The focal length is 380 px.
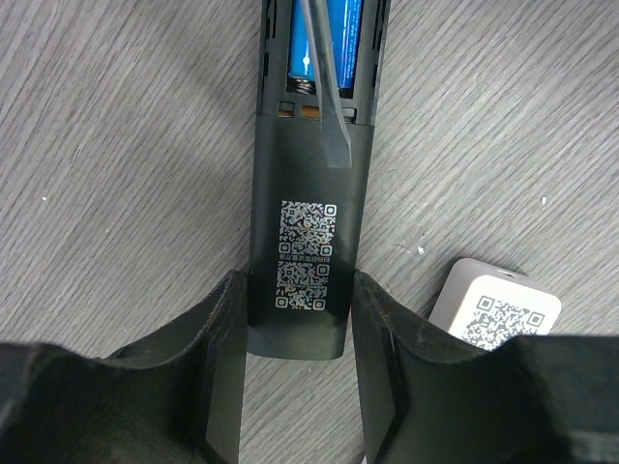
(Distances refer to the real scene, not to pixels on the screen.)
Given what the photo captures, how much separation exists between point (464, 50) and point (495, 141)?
0.109ft

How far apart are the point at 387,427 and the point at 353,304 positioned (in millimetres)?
56

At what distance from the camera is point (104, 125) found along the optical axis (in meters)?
0.135

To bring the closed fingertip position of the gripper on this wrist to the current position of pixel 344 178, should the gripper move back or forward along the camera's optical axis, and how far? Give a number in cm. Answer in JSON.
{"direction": "back", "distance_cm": 2.4}

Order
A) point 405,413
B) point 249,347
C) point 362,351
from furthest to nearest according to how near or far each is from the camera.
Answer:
point 249,347, point 362,351, point 405,413

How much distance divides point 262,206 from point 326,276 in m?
0.033

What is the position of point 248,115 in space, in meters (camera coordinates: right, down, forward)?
(-0.022, -0.042, 0.134)

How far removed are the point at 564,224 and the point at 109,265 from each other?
0.178 metres

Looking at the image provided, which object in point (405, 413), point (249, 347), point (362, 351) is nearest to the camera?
point (405, 413)

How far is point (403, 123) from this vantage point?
0.441 ft

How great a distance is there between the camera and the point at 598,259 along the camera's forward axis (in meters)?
0.148

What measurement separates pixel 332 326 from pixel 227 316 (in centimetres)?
5.1

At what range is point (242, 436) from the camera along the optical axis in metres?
0.174

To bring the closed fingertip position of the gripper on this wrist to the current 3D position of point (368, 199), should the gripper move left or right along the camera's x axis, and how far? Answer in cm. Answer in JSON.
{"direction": "right", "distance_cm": 2.5}

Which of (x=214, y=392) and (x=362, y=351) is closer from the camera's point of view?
(x=214, y=392)

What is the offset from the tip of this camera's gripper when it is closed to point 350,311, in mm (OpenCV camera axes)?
(19, 13, 1)

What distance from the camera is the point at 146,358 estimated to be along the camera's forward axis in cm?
6.6

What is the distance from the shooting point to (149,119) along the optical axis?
13.5cm

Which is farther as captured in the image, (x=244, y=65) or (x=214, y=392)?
(x=244, y=65)

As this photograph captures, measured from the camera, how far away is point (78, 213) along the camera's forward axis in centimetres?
14.4

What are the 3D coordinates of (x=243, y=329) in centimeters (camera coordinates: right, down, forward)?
(-2.2, 3.1, 12.3)

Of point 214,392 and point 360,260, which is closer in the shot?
point 214,392

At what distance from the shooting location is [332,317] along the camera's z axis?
139mm

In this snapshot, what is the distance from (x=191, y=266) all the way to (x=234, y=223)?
2.5 cm

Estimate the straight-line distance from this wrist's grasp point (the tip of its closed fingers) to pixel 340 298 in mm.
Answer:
19

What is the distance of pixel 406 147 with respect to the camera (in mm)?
137

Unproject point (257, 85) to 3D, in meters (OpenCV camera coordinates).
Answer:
(-0.018, -0.052, 0.131)
